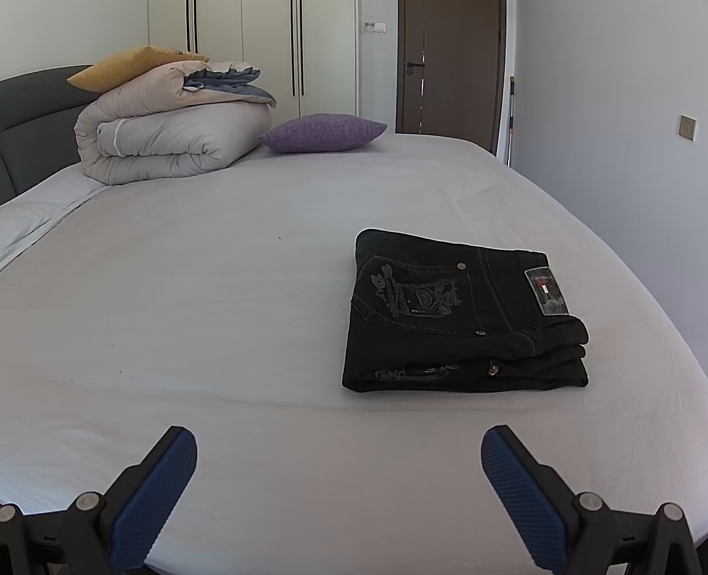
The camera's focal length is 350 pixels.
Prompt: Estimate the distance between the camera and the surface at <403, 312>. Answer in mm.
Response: 328

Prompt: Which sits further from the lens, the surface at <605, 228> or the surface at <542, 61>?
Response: surface at <542, 61>

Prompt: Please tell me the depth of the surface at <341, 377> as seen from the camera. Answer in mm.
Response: 298

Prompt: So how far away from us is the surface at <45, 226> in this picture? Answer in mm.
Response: 725

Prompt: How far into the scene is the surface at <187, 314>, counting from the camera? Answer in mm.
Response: 373

